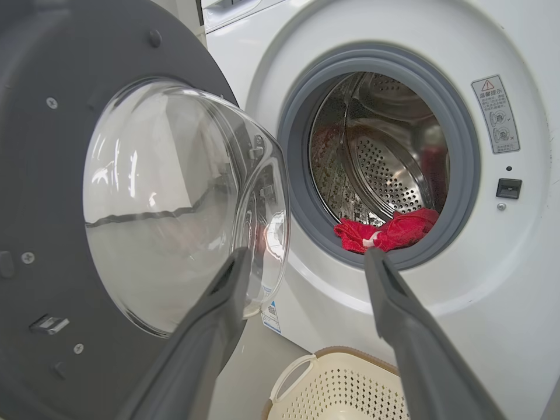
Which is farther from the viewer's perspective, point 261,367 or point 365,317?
point 261,367

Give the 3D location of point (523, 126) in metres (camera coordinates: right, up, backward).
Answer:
(0.249, 0.086, -0.278)

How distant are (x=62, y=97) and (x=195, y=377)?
0.768 ft

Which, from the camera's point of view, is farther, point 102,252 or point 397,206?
point 397,206

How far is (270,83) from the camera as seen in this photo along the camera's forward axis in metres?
0.50

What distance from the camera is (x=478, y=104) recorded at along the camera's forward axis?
303mm

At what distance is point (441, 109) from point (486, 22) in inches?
3.48

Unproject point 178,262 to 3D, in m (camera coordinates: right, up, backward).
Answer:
(-0.099, -0.051, -0.280)

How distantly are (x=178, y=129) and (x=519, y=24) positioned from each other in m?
0.33

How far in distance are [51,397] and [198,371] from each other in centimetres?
20.1

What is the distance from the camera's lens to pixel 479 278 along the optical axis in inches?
13.75

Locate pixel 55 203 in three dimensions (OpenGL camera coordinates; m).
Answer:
(-0.154, 0.004, -0.203)

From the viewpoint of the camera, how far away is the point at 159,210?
26.8cm

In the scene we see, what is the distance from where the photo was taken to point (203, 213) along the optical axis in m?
0.30

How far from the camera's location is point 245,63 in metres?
0.51

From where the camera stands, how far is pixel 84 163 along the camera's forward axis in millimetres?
228

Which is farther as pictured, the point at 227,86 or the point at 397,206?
the point at 397,206

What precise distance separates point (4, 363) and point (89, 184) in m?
0.13

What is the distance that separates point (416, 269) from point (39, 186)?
439 mm

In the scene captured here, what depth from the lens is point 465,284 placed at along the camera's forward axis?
36.6cm

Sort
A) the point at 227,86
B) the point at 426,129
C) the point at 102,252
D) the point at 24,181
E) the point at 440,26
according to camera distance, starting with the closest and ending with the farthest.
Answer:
the point at 24,181, the point at 102,252, the point at 440,26, the point at 227,86, the point at 426,129

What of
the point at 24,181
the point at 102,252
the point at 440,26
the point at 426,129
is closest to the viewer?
the point at 24,181

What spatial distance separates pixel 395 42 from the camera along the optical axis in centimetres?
34.4
